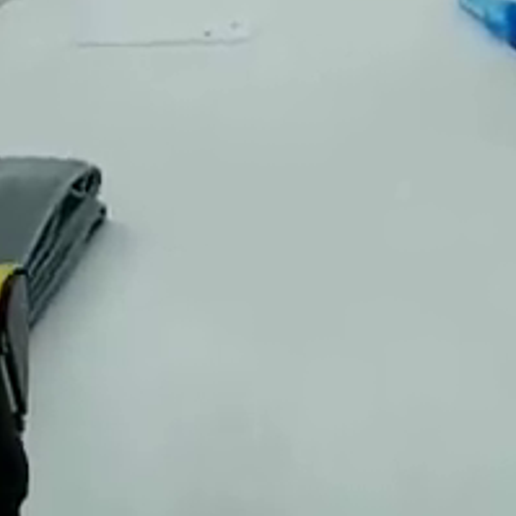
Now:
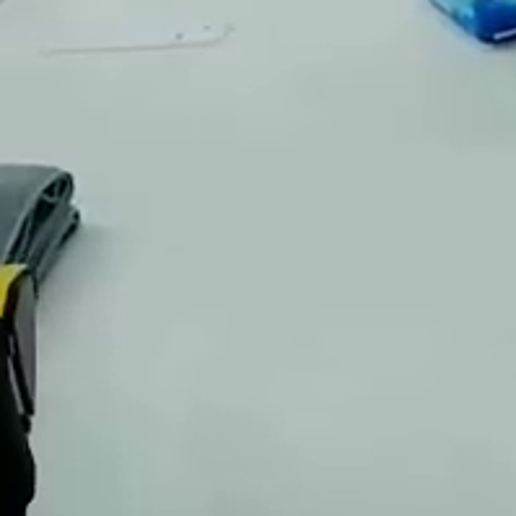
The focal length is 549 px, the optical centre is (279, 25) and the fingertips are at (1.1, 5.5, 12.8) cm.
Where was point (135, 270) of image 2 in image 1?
[155, 267]
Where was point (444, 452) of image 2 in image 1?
[458, 455]
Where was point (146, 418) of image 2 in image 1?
[166, 417]
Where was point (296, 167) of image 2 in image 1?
[325, 168]
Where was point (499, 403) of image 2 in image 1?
[509, 406]
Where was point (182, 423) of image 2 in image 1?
[202, 423]
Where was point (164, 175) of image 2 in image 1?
[191, 172]
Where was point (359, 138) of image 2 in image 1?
[389, 142]
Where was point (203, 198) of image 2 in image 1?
[230, 197]
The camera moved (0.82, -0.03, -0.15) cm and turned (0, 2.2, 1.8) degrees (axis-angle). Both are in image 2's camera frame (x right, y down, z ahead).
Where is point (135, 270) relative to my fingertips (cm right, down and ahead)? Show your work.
Match in image 1: (155, 267)
Lens distortion: too large to triangulate
Estimated depth ≈ 28.0 cm
Right of the camera ≈ -8.1 cm
Down from the camera ≈ 13.8 cm
Offset = (right, down, depth) - fingertips = (-8.1, 13.8, 28.0) - (1.1, 5.5, 12.8) = (-9.2, 8.3, 15.2) cm
Between the fingers? no
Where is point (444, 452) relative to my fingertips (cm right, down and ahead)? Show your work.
Match in image 1: (458, 455)
Lens distortion: too large to triangulate
Estimated depth ≈ 14.8 cm
Right of the camera ≈ 6.0 cm
Down from the camera ≈ 15.6 cm
Offset = (right, down, depth) - fingertips = (6.0, 15.6, 14.8) - (1.1, 5.5, 12.8) = (4.9, 10.1, 2.0) cm
Between the fingers? no
